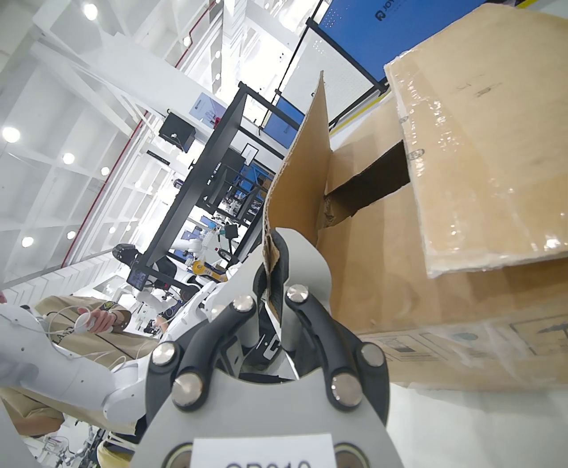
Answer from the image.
Where along the depth axis is point (410, 33), counting from the camera?
A) 1.0m B) 1.7m C) 3.0m D) 5.0m
Answer: B) 1.7m
How far does point (354, 54) lie from the point of view of this shot?
A) 1.2m B) 2.2m
Answer: B) 2.2m
Is distance camera to point (346, 52) smaller than 4m?
A) Yes B) No
Answer: A) Yes
What's the depth of point (360, 52) in this frame?
A) 4.2m B) 2.2m
Answer: B) 2.2m
